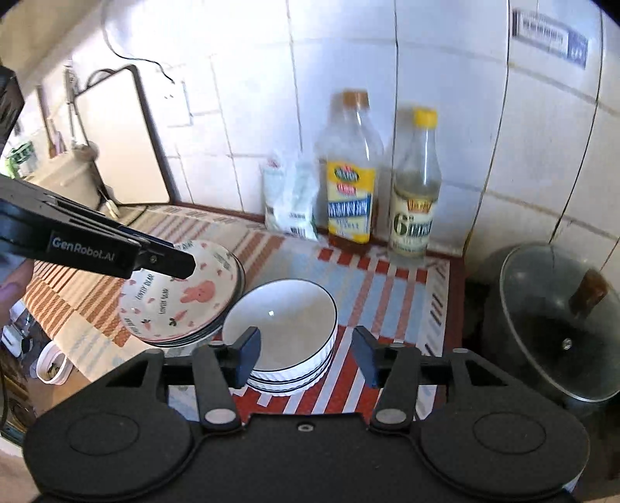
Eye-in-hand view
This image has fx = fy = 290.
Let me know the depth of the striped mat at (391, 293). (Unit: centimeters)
42.2 cm
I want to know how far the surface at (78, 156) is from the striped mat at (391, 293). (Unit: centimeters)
82.6 cm
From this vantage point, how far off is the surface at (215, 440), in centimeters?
4.9 cm
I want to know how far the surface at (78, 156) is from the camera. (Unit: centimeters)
55.9 cm
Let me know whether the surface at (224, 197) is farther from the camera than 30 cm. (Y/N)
Y
